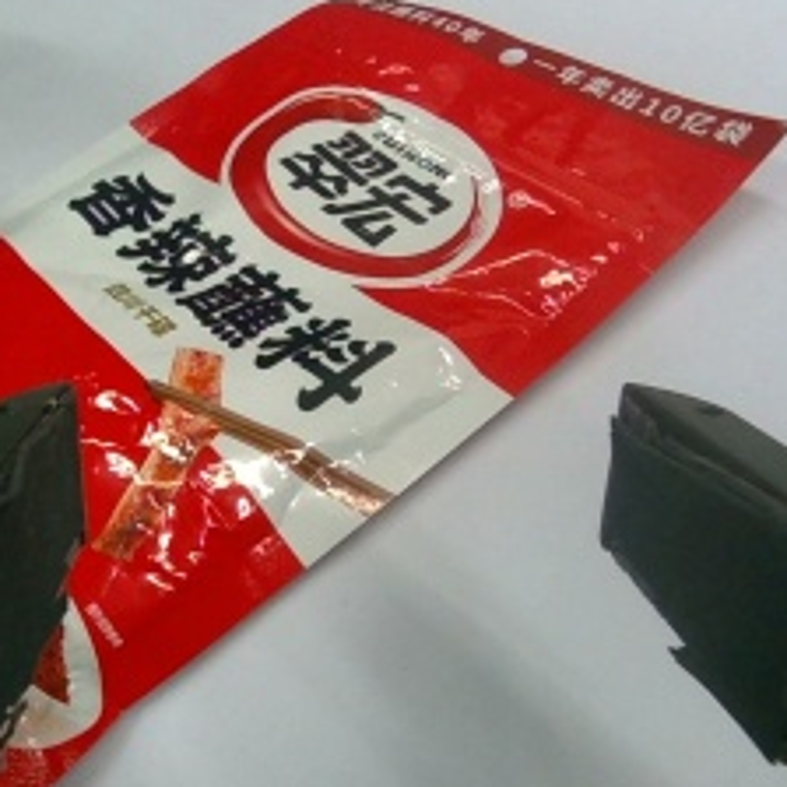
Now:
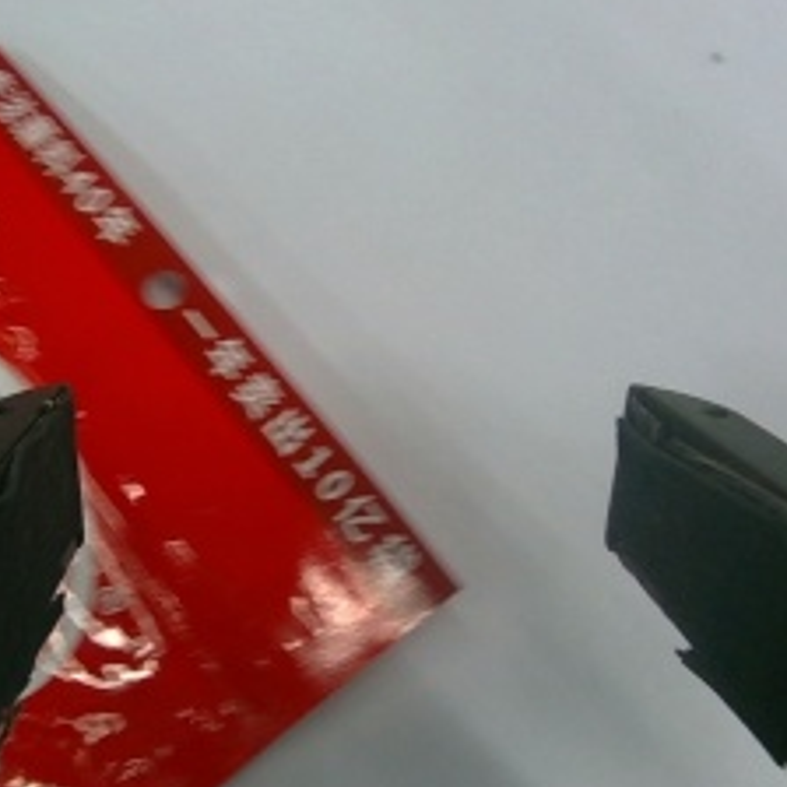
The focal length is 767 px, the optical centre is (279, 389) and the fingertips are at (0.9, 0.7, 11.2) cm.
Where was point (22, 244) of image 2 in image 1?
[408, 49]
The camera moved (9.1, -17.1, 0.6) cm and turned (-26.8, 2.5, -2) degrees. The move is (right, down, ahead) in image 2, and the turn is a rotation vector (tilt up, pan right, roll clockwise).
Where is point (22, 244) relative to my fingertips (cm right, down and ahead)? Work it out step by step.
Same point in image 1: (408, 49)
Lens distortion: small
Without the rotation = (408, 49) rotated by (26.8, -2.5, 2) degrees = (447, -534)
Parallax in y = -534 − 244 = -778 px
Pixels from centre = -534 − 389 = -923 px
Depth = (focal length × move down − pixels from centre × move ahead) / parallax = (767 × (-17.1) − (-923) × 0.6) / (-778) = (-13115.7 − (-553.8)) / (-778) = -12561.9 / (-778) = 16.1 cm
Right of the camera = (x − centre x) × depth / focal length = (22 − 279) × 16.1 / 767 = -5.4 cm
Down from the camera = (y − centre y) × depth / focal length = (244 − 389) × 16.1 / 767 = -3.0 cm
Offset = (right, down, depth) − fingertips = (-5.4, -3.0, 16.1) − (0.9, 0.7, 11.2) = (-6.3, -3.7, 4.9) cm
Between the fingers? no
